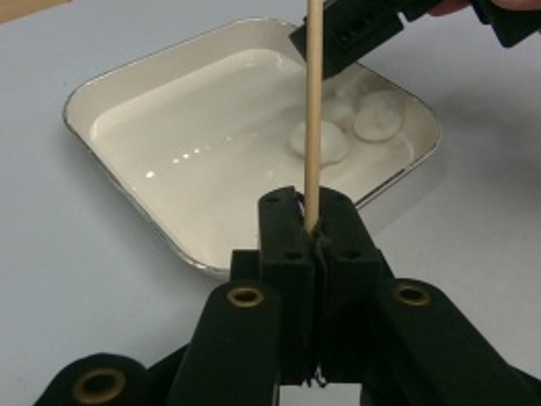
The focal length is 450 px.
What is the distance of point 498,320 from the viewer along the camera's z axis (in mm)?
177

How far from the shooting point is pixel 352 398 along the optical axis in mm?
156

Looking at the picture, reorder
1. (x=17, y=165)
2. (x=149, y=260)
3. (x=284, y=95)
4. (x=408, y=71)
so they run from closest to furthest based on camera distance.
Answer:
(x=149, y=260) < (x=17, y=165) < (x=284, y=95) < (x=408, y=71)

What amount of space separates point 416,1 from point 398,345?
13.6 cm

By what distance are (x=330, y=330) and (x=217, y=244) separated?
0.119 meters

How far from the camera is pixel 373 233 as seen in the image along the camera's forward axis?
202 mm

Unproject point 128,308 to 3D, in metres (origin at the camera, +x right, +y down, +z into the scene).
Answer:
(-0.056, 0.042, 0.175)

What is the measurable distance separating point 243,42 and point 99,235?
6.28 inches

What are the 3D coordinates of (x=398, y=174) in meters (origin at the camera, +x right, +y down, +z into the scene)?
(0.057, -0.013, 0.203)

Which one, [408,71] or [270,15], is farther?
[270,15]

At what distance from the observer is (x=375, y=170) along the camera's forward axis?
0.226 meters

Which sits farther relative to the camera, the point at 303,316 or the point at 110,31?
the point at 110,31

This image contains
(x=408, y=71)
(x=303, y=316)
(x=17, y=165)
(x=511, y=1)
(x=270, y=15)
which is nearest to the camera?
(x=303, y=316)

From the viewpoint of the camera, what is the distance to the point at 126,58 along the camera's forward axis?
0.285 m

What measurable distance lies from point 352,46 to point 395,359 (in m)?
0.145

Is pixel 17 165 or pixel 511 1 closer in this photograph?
pixel 511 1

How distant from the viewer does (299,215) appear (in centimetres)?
9.7

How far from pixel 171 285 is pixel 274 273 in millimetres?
113

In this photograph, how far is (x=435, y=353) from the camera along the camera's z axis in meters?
0.059

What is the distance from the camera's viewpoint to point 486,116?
259mm

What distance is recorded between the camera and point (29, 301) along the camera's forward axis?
0.573ft

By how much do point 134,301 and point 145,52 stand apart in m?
0.181

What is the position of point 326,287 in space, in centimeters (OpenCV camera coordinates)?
(1.0, 1.5, 7.9)
